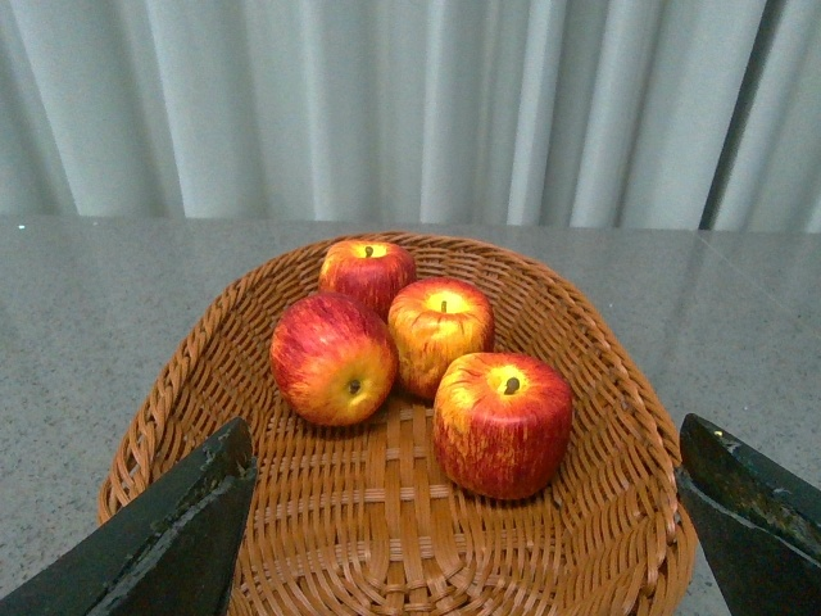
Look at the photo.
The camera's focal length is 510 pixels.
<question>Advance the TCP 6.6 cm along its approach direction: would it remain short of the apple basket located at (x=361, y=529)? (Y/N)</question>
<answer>Y</answer>
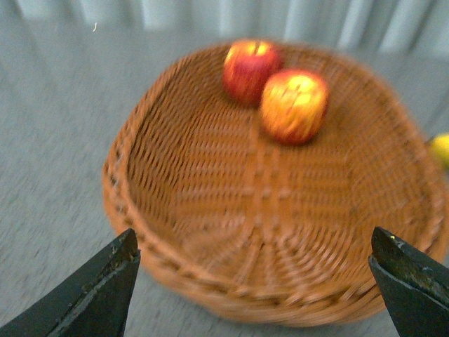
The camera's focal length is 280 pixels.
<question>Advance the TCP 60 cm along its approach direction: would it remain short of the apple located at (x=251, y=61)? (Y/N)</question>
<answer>N</answer>
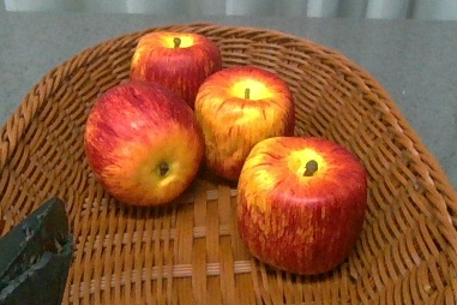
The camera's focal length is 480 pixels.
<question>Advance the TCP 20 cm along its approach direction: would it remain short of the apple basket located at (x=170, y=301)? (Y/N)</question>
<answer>N</answer>
